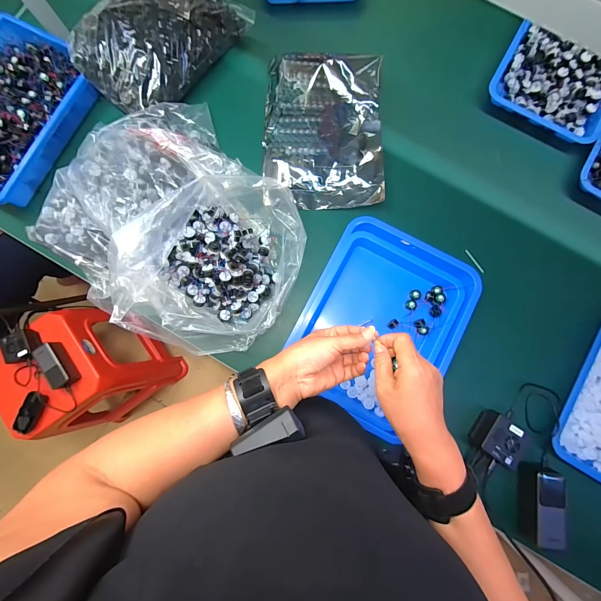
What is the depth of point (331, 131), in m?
0.589
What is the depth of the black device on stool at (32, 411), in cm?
81.9
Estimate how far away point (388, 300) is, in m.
0.558
